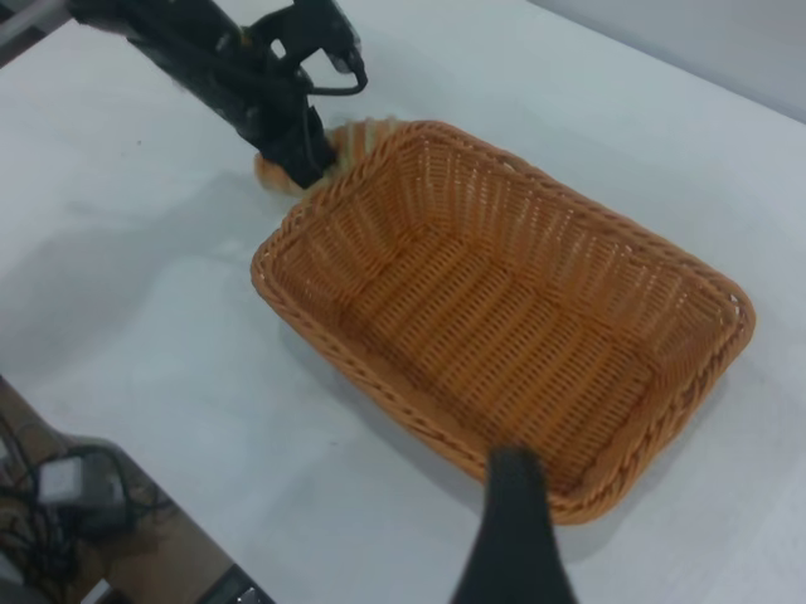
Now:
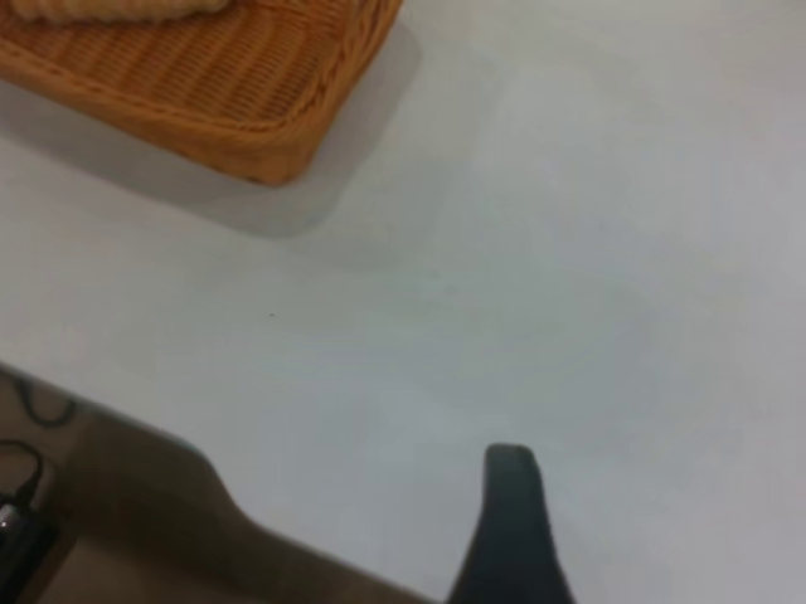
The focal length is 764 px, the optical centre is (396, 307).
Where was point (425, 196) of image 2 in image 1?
[705, 551]
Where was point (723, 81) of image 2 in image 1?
out of view
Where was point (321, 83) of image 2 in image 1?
[623, 465]
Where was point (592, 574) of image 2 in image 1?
out of view
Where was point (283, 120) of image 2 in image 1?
[580, 502]
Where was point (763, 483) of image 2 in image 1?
out of view
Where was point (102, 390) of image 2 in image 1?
out of view
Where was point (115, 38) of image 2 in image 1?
[439, 325]
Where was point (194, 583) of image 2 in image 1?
out of view
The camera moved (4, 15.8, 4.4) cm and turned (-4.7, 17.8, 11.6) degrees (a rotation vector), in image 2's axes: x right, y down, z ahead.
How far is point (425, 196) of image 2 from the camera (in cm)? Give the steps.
In image 1: (705, 551)
Lens distortion: small
With the camera's turn undone = (705, 551) rotated by (4.7, -17.8, -11.6) degrees = (482, 430)
Disparity in y = 430 - 196 = 234 px
Pixels from centre = 430 - 307 = 123 px
Depth = (focal length · move down - pixels from centre · move ahead) / disparity = (764 · 15.8 - 123 · 4.4) / 234 = (12071.2 - 541.2) / 234 = 11530 / 234 = 49.3 cm
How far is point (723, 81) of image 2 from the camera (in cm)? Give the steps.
In image 1: out of view, so can't triangulate
Depth ≈ 55.3 cm
